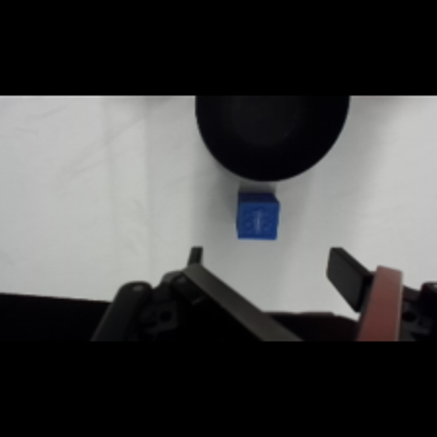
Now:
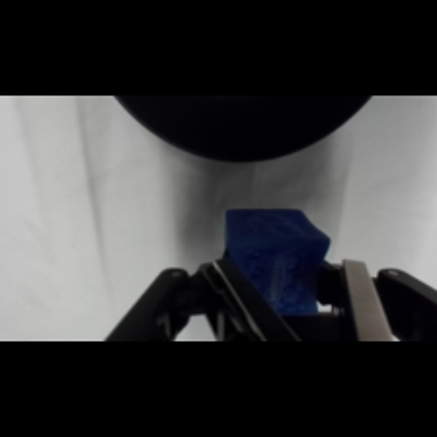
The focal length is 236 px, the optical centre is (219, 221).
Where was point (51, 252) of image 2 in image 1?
[146, 218]
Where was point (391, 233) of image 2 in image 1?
[342, 223]
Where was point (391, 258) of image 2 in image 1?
[341, 238]
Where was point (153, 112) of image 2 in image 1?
[221, 154]
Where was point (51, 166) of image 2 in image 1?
[155, 171]
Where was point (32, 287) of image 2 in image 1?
[131, 237]
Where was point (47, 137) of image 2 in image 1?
[156, 155]
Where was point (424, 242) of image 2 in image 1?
[361, 230]
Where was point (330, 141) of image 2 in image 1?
[309, 168]
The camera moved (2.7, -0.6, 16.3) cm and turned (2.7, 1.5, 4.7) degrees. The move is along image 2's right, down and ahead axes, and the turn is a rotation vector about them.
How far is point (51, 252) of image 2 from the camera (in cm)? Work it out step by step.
Same point in image 1: (146, 218)
Lens distortion: small
Corrected for the turn = (146, 218) rotated by (-2.7, -1.5, -4.7) degrees = (140, 235)
Shift in x = 140 - 51 = 89 px
Pixels from centre = 140 - 219 = -79 px
Depth = (focal length * move right - pixels from centre * move ahead) / shift = (236 * 2.7 - (-79) * 16.3) / 89 = (637.2 - (-1287.7)) / 89 = 1924.9 / 89 = 21.6 cm
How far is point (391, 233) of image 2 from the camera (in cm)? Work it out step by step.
Same point in image 1: (342, 223)
Lens distortion: small
Corrected for the turn = (342, 223) rotated by (-2.7, -1.5, -4.7) degrees = (335, 224)
Shift in x = 335 - 391 = -56 px
Pixels from centre = 335 - 219 = 116 px
Depth = (focal length * move right - pixels from centre * move ahead) / shift = (236 * 2.7 - 116 * 16.3) / (-56) = (637.2 - 1890.8) / (-56) = -1253.6 / (-56) = 22.4 cm
